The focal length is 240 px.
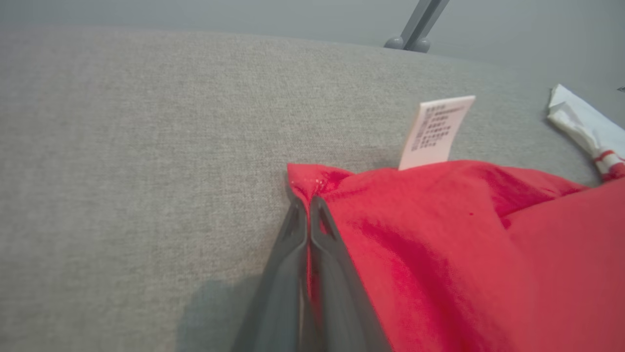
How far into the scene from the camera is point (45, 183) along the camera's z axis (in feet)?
0.29

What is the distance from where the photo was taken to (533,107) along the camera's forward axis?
0.743 ft

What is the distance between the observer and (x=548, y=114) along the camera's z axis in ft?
0.76

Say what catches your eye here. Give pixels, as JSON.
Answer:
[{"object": "care label", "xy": [437, 131]}]
